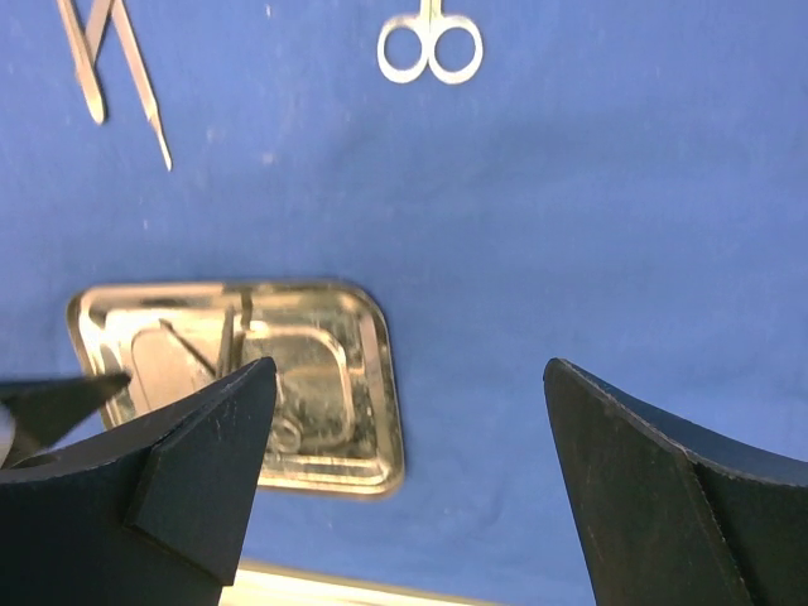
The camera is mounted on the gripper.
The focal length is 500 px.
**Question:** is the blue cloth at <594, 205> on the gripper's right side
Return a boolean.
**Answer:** true

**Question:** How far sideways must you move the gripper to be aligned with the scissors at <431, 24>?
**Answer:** right: 1 centimeter

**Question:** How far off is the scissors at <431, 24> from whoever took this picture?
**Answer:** about 24 centimeters

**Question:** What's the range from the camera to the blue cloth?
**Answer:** about 25 centimeters

